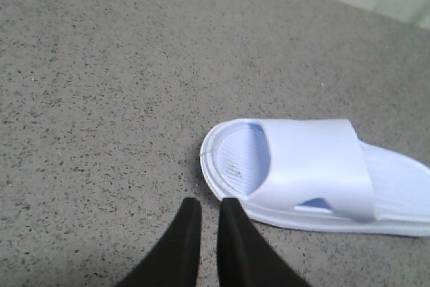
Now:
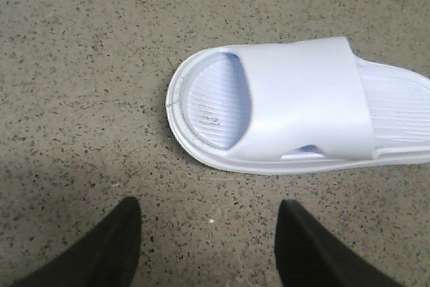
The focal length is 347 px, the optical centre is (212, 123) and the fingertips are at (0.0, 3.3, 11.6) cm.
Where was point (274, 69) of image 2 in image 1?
[289, 135]
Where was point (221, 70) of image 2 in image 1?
[245, 136]
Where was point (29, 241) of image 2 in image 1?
[74, 253]
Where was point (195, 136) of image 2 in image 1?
[222, 180]
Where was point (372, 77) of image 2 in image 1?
[374, 158]
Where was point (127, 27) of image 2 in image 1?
[172, 100]
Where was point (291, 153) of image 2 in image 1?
[303, 205]
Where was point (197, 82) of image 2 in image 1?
[226, 142]
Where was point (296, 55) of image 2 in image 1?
[309, 129]
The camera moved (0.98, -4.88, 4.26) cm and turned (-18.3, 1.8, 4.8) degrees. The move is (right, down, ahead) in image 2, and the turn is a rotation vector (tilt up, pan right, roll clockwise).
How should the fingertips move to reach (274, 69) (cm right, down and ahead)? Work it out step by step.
In image 1: (289, 135)
Lens distortion: small
Corrected for the turn = (289, 135) rotated by (18.3, -1.8, -4.8) degrees = (277, 15)
Parallax in y = 15 - 69 = -54 px
Pixels from centre = 15 - 123 = -108 px
Depth = (focal length × move down - pixels from centre × move ahead) / parallax = (347 × (-4.88) - (-108) × 4.26) / (-54) = (-1693.36 - (-460.08)) / (-54) = -1233.28 / (-54) = 22.8 cm
Right of the camera = (x - centre x) × depth / focal length = (274 - 212) × 22.8 / 347 = 4.1 cm
Down from the camera = (y - centre y) × depth / focal length = (69 - 123) × 22.8 / 347 = -3.5 cm
From the fingertips = (right, down, depth) - fingertips = (4.1, -3.5, 22.8) - (0.0, 3.3, 11.6) = (4.1, -6.8, 11.2) cm
If I closed now, would that point be between the fingertips? no
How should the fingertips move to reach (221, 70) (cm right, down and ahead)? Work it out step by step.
In image 1: (245, 136)
Lens distortion: small
Corrected for the turn = (245, 136) rotated by (18.3, -1.8, -4.8) degrees = (231, 20)
Parallax in y = 20 - 70 = -50 px
Pixels from centre = 20 - 123 = -103 px
Depth = (focal length × move down - pixels from centre × move ahead) / parallax = (347 × (-4.88) - (-103) × 4.26) / (-50) = (-1693.36 - (-438.78)) / (-50) = -1254.58 / (-50) = 25.1 cm
Right of the camera = (x - centre x) × depth / focal length = (221 - 212) × 25.1 / 347 = 0.7 cm
Down from the camera = (y - centre y) × depth / focal length = (70 - 123) × 25.1 / 347 = -3.8 cm
From the fingertips = (right, down, depth) - fingertips = (0.7, -3.8, 25.1) - (0.0, 3.3, 11.6) = (0.7, -7.1, 13.5) cm
If I closed now, would that point be between the fingertips? no
